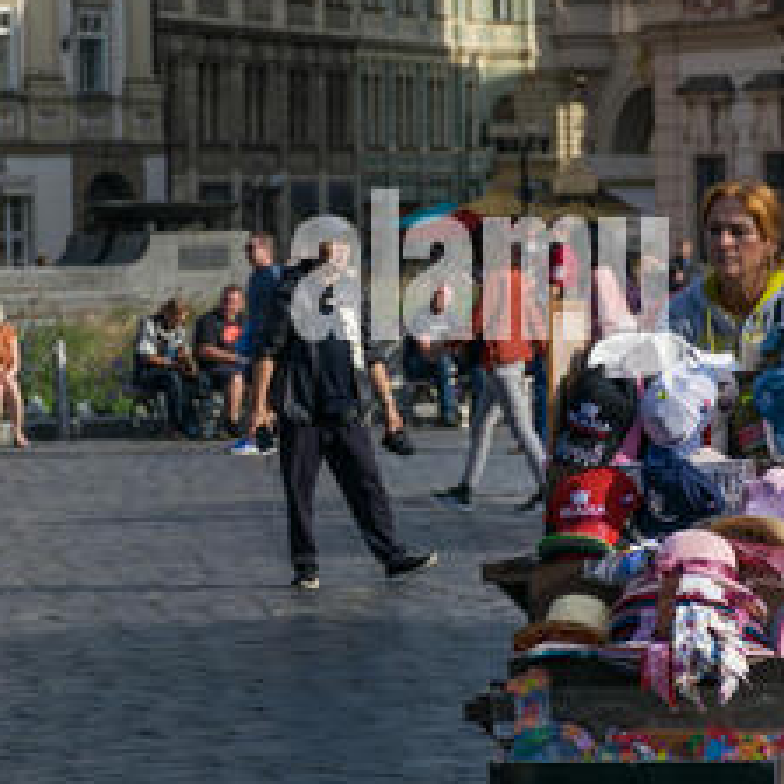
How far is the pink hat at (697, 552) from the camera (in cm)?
897.7
